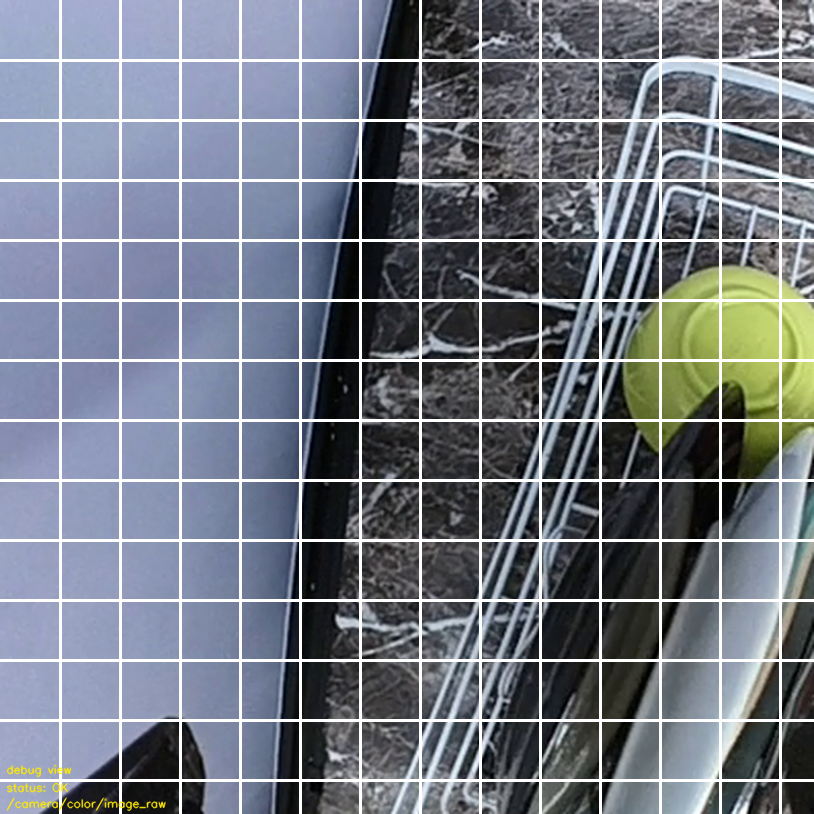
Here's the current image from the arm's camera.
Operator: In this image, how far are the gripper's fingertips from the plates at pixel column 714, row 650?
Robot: 8.8 cm.
